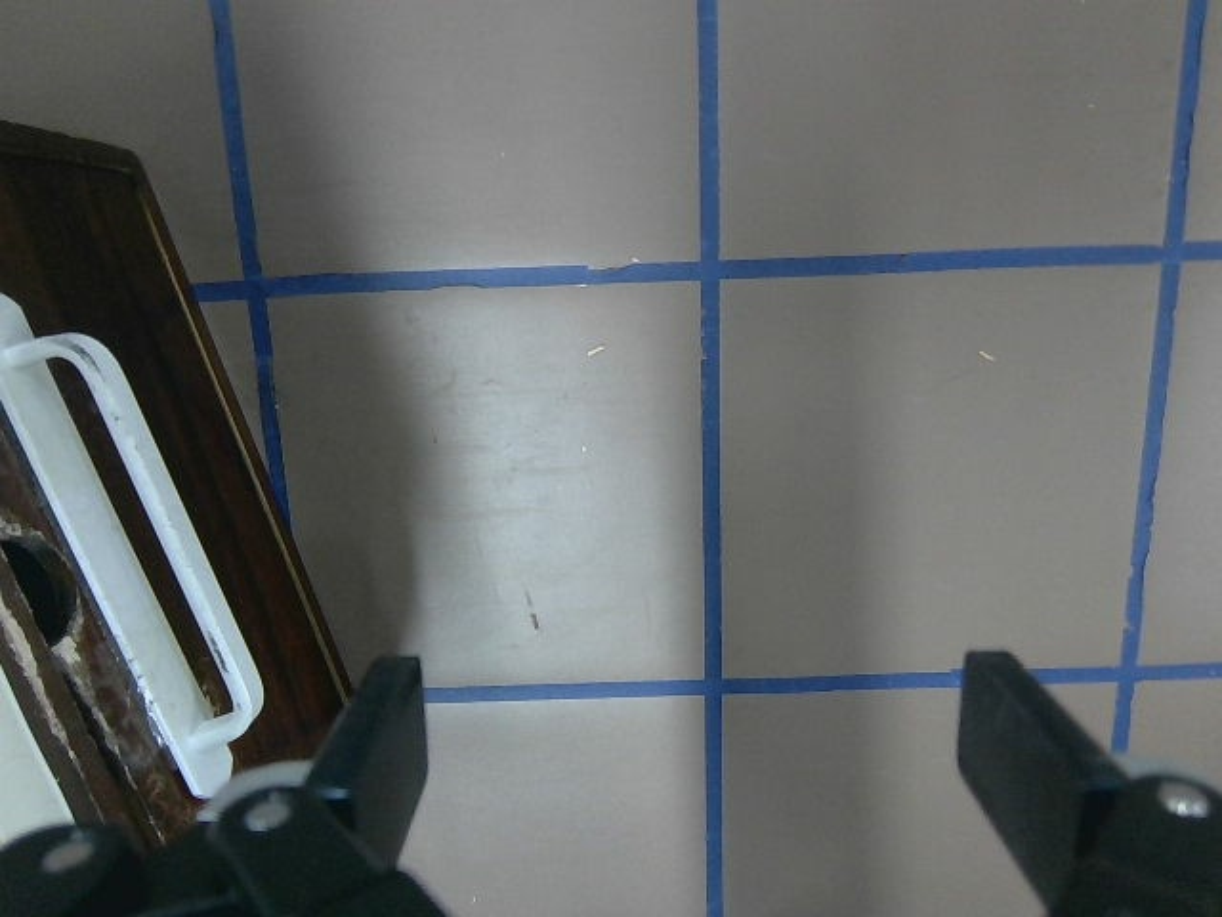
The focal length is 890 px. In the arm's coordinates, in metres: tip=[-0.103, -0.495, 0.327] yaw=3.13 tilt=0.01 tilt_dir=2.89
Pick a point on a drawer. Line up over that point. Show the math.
Drawer: at (113, 363)
Spot straight below the gripper: (656, 403)
Gap right in the image ≈ -0.195 m
Gap up in the image ≈ 0.041 m
Image right, in the arm's axes = (cos(yaw), sin(yaw)) = (cos(3.13), sin(3.13)) = (-1.000, 0.012)
Image up, in the arm's axes = (-sin(yaw), cos(yaw)) = (-0.012, -1.000)
Move = gap right × image right + gap up × image up = -0.195 × (-1.000, 0.012) + 0.041 × (-0.012, -1.000) = (0.195, -0.043) m
Goal = tip + move = (-0.103, -0.495) + (0.195, -0.043) = (0.092, -0.538) m
Length of the move = √(0.195² + (-0.043)²) = 0.200 m
Lined up before moving (within 0.02 m)? 0.200 ≥ 0.02, so no
